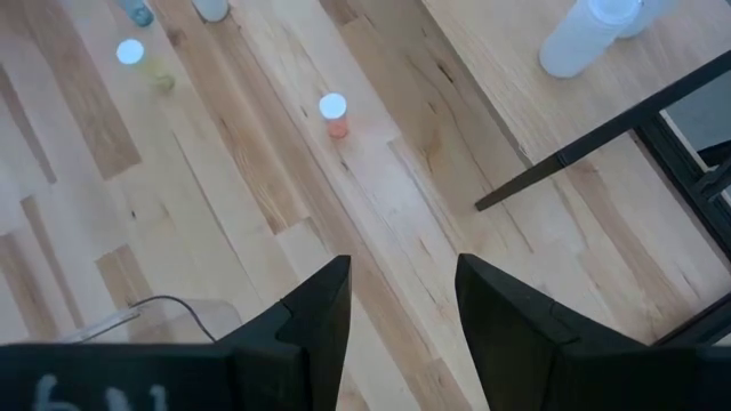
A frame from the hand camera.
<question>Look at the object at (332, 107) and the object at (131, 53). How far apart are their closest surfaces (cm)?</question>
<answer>18 cm</answer>
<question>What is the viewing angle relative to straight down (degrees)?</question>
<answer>10 deg</answer>
